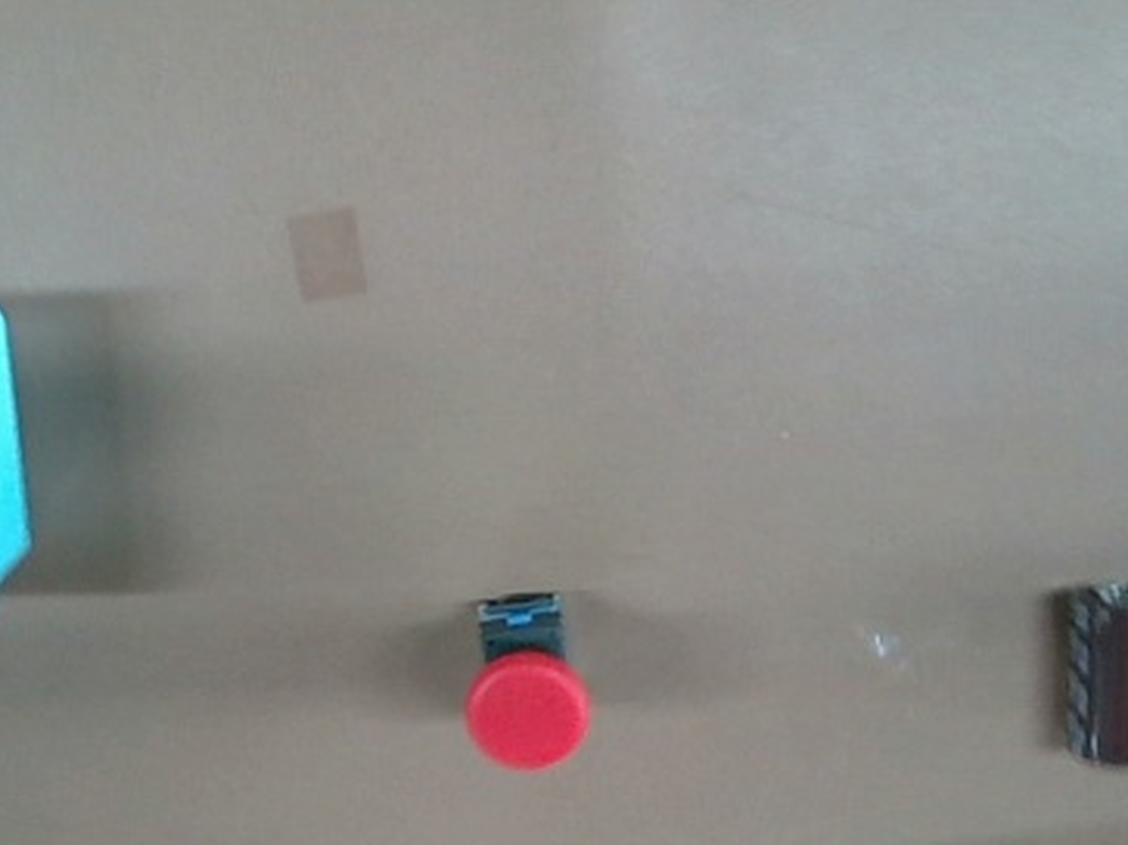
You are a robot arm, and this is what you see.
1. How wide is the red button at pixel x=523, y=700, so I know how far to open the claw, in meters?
The red button at pixel x=523, y=700: about 0.038m.
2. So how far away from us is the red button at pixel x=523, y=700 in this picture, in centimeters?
Around 37.4cm.
